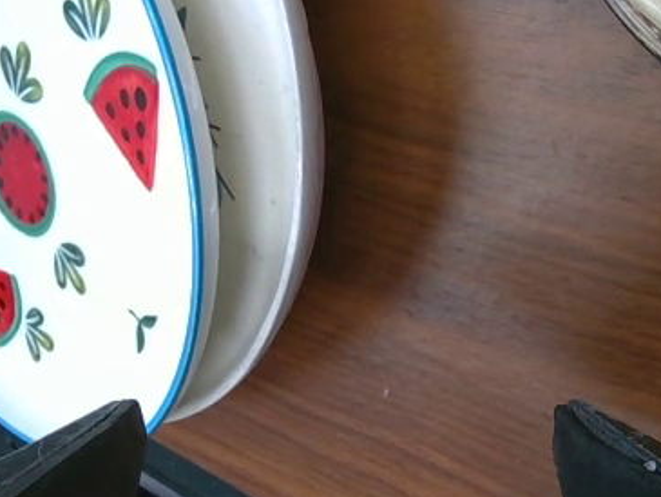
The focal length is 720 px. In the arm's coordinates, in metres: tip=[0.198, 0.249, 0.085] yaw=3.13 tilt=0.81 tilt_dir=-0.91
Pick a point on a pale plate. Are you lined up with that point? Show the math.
Pale plate: at (109, 262)
Where the gripper would land if lowered straight down: (486, 333)
Offset right in the picture ≈ -0.104 m
Offset up in the picture ≈ 0.018 m
Picture right, in the arm's axes = (cos(yaw), sin(yaw)) = (cos(3.13), sin(3.13)) = (-1.000, 0.012)
Picture up, in the arm's axes = (-sin(yaw), cos(yaw)) = (-0.012, -1.000)
Move = offset right × picture right + offset up × picture up = -0.104 × (-1.000, 0.012) + 0.018 × (-0.012, -1.000) = (0.104, -0.019) m
Goal = tip + move = (0.198, 0.249) + (0.104, -0.019) = (0.302, 0.230) m
Length of the move = √(0.104² + (-0.019)²) = 0.106 m
Lined up (within 0.02 m)? 0.106 ≥ 0.02, so no
